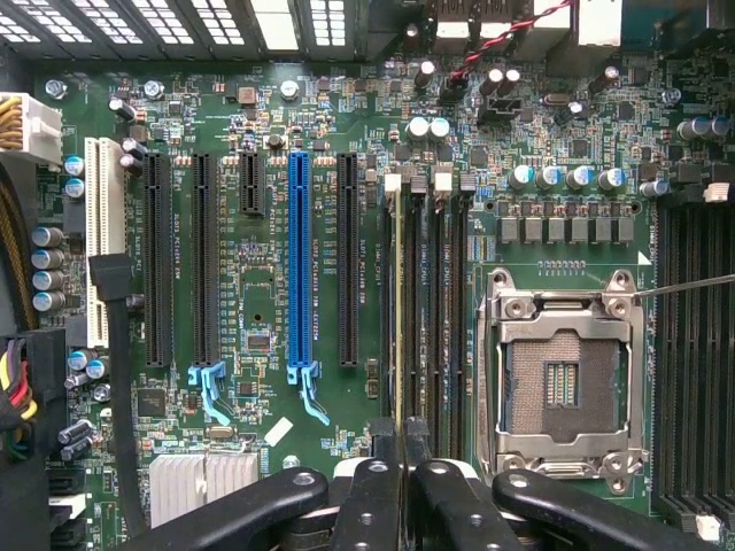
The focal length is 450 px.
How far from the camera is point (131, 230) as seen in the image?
7.74 inches

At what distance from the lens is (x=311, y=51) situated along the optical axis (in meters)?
0.189

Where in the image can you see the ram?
(400,300)

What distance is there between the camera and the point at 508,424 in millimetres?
200

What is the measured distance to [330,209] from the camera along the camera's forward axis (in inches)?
7.83

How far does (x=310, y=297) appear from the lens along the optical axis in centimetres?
19.7

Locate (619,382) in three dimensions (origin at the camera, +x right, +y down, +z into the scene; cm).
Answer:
(11.4, 4.6, 20.2)

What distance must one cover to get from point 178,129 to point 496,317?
162 mm

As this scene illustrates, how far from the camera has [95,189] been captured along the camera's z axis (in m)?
0.181

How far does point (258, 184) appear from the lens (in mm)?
190

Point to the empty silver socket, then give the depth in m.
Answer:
(563,379), 0.201 m

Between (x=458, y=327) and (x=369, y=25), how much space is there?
5.29 inches

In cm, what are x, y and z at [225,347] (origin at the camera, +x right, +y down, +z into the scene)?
(-6.2, 2.9, 19.9)

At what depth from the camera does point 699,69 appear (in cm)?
20.3

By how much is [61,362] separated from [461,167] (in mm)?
192

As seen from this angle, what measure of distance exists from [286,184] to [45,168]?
10.5 centimetres
